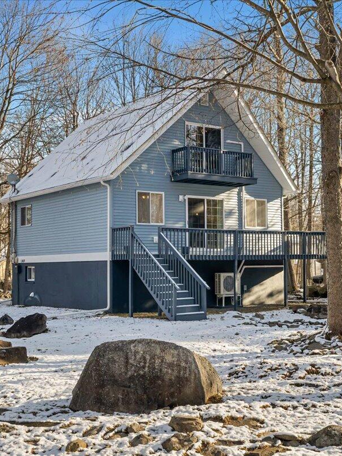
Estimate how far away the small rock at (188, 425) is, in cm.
571.9
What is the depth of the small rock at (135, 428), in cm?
573.8
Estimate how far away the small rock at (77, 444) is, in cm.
526.2
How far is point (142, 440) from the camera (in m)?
5.406
